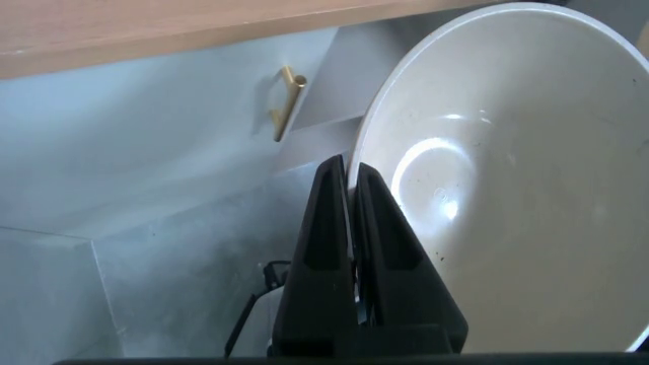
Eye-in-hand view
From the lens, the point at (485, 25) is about 0.141 meters away.
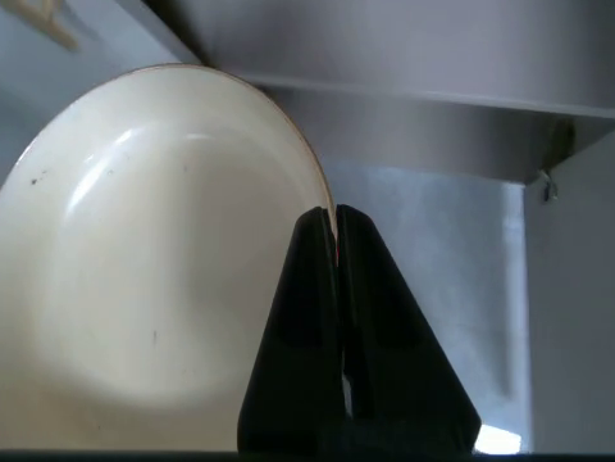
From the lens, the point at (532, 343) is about 0.609 meters away.
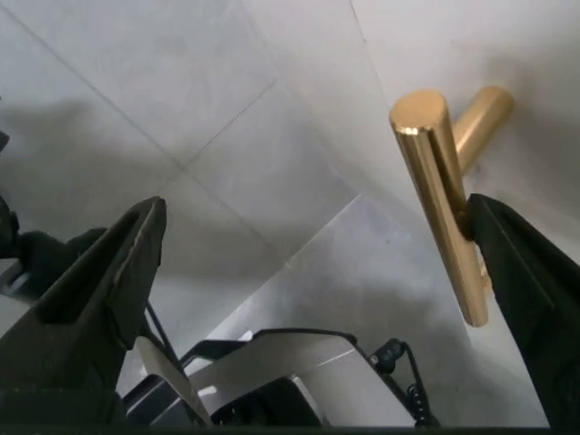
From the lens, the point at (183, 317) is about 1.132 meters away.
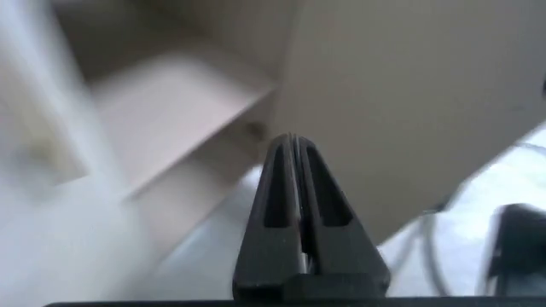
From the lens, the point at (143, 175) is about 0.404 meters away.
